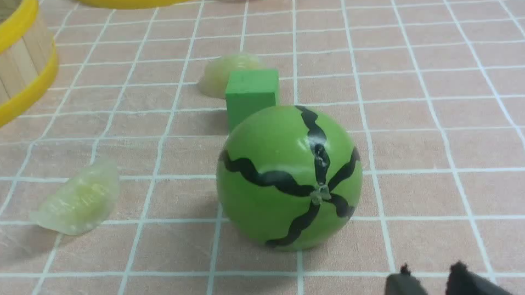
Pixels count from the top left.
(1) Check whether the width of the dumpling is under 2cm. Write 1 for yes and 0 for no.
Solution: 0
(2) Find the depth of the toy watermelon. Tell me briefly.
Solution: Estimated at 23.3cm.
